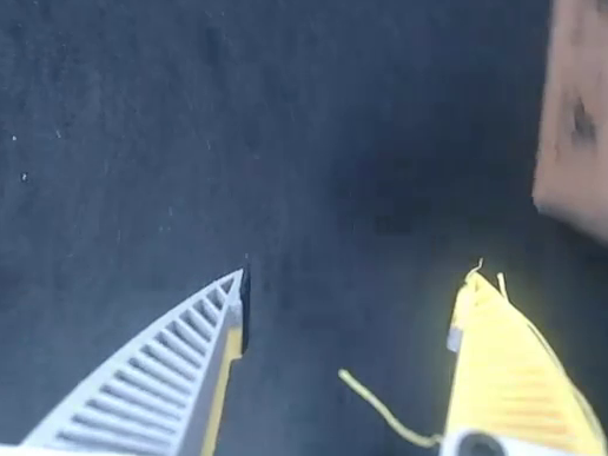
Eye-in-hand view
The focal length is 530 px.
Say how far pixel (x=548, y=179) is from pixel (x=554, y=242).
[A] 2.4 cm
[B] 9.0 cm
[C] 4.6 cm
A
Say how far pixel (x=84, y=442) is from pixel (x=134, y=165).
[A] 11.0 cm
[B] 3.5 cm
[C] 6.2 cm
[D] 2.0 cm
A
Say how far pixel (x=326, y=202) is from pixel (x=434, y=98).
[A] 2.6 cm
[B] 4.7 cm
B
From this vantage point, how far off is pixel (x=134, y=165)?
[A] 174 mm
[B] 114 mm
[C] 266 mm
A
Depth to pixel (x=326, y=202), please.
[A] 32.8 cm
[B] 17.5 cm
B
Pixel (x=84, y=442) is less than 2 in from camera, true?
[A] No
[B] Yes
A
